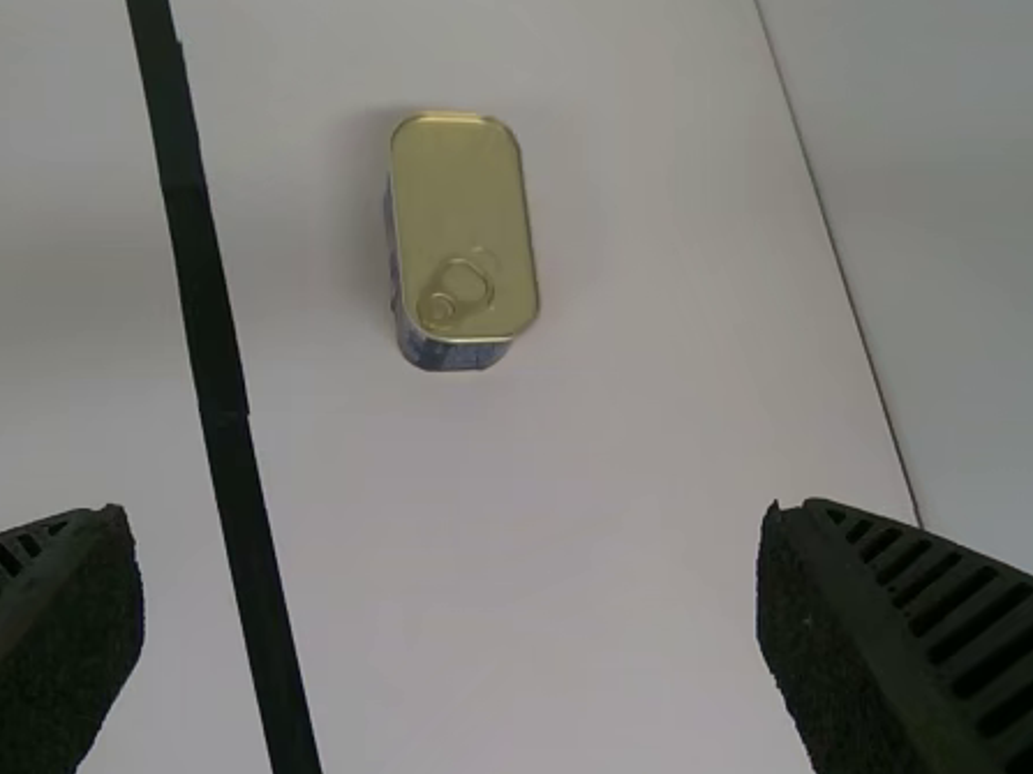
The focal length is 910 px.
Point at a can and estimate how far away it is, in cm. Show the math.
Position in the image: (463, 276)
Edge pixels: (392, 247), (530, 233)
Size in the image = sqrt((530 - 392)**2 + (247 - 233)**2) = 139 px
Real size ~ 5.7 cm
Distance = focal length * real size / size in the image = 910 * 5.7 / 139 = 37.3 cm
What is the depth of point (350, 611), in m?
0.370
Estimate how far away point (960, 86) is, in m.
0.382
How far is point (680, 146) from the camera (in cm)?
46.1
